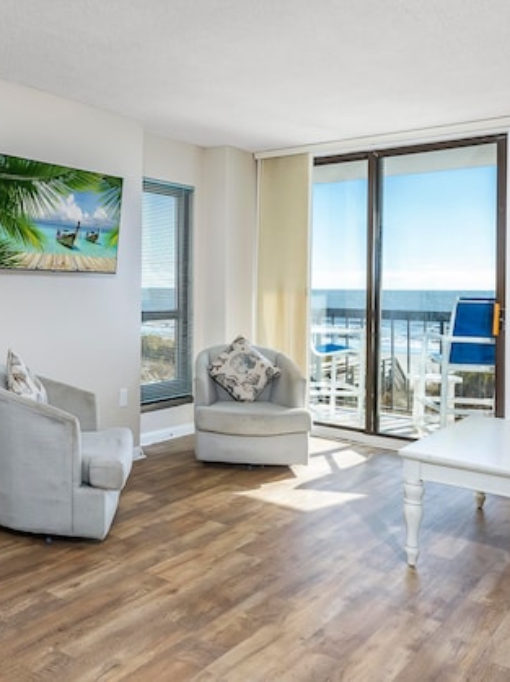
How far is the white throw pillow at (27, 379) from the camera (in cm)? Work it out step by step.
Endpoints: (6, 354), (47, 403)
Actual span ≈ 32.9 cm
Span in pixels = √((47 - 6)² + (403 - 354)²) = 64 px
Focal length ≈ 640 px
Distance from the camera = focal length · actual span / span in pixels = 640 · 32.9 / 64 = 329.0 cm
